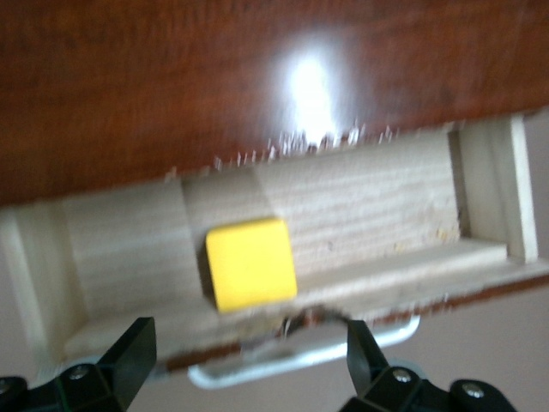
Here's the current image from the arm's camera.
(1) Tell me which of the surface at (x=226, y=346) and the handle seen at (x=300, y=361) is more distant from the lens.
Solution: the handle seen at (x=300, y=361)
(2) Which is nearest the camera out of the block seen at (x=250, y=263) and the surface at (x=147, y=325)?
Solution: the surface at (x=147, y=325)
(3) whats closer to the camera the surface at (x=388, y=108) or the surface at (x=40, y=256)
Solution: the surface at (x=388, y=108)
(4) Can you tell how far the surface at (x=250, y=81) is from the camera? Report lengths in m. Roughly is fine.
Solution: 0.16 metres
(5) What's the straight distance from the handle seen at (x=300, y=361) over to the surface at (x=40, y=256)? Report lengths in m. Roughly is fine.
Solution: 0.18 metres
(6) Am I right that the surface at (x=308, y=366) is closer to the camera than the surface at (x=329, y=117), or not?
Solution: no
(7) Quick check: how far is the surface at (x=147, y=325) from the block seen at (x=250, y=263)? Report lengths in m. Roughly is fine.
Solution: 0.07 metres
